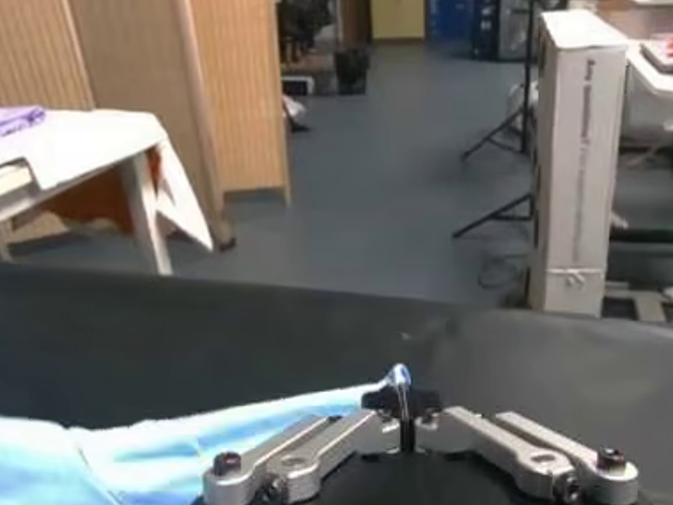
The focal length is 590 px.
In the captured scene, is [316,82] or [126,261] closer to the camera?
[126,261]

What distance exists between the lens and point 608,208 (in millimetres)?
1061

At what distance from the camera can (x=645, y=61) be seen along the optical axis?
3.806 feet

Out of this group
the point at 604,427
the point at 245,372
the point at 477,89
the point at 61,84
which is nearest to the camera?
the point at 604,427

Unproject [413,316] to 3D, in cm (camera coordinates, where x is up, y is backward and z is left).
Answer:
(-4.8, -43.6, -5.9)

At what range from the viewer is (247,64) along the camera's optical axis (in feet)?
7.98

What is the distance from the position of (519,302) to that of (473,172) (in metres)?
1.28

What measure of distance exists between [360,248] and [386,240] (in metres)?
0.13

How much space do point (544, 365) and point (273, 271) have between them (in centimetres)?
192.7

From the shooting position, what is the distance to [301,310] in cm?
45.7

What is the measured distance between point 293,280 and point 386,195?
860 mm

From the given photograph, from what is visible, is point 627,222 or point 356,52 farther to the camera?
point 356,52

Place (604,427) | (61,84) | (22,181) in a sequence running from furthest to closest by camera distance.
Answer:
(61,84) → (22,181) → (604,427)

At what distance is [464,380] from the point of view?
0.37m

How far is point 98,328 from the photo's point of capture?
462mm

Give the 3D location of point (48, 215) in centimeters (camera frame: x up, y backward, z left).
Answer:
(8.4, -135.5, 64.8)

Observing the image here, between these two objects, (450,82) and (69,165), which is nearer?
(69,165)

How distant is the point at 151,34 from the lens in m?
2.10

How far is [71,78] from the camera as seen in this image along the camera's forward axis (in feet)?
7.48

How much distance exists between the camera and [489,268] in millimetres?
2117

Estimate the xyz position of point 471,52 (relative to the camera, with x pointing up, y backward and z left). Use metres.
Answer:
(2.165, -6.251, -1.475)

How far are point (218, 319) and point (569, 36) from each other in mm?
913

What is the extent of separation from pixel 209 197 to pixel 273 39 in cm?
73.9
